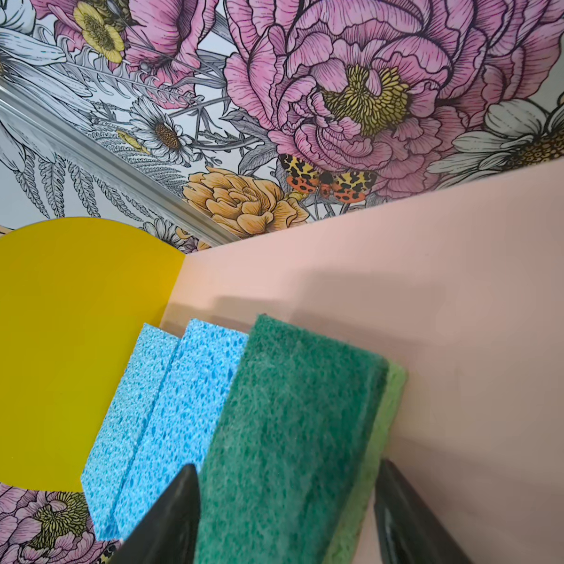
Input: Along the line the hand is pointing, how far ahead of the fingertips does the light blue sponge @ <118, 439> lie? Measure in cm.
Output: 9.6 cm from the fingertips.
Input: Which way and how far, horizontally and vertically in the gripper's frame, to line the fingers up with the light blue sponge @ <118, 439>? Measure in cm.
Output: To line the gripper up with the light blue sponge @ <118, 439> in its own frame, it should move 11.6 cm left and 9.4 cm down.
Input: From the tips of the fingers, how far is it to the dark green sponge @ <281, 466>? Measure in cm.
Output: About 1.3 cm from the dark green sponge @ <281, 466>.
